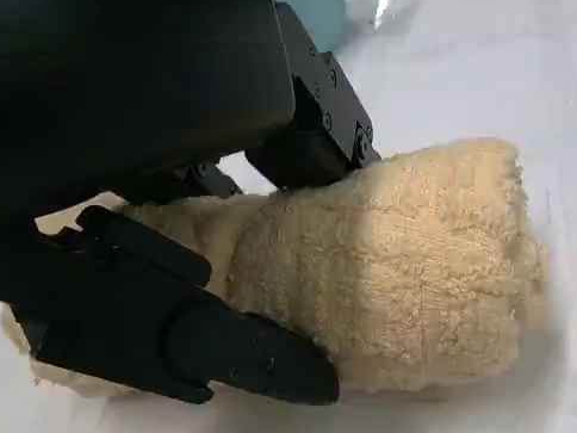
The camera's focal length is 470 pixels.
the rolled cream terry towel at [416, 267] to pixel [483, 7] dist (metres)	0.22
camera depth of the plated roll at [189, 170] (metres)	no plated roll in this image
